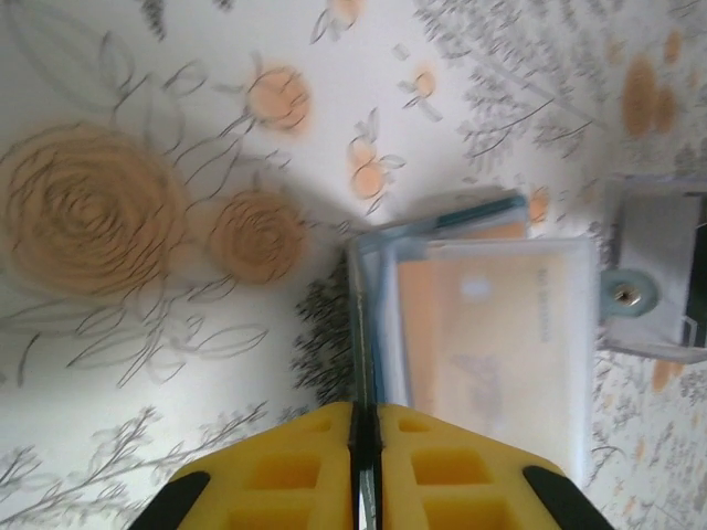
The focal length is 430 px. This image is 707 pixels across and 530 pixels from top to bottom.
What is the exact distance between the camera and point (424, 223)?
162mm

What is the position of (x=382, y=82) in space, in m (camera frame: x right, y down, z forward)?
(0.008, -0.061, 0.143)

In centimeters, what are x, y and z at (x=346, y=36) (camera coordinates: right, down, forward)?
(-0.3, -7.1, 13.2)

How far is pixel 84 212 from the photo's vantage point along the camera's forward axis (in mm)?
98

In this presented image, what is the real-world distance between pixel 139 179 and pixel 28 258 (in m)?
0.029

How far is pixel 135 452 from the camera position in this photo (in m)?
0.112

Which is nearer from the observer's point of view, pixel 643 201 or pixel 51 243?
pixel 51 243

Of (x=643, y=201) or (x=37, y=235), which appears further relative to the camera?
(x=643, y=201)

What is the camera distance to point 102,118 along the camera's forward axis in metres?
0.097

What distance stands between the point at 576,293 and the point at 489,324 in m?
0.029

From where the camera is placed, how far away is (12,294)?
0.303 ft

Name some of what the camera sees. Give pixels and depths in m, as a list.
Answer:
- card holder [486, 331]: 0.147 m

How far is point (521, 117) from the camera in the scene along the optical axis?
0.624ft

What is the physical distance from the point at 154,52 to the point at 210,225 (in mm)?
43

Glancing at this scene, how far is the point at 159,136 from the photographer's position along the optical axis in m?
0.105

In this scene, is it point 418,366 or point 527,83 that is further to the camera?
point 527,83

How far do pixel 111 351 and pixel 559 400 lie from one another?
137mm

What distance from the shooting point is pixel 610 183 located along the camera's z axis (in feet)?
0.818
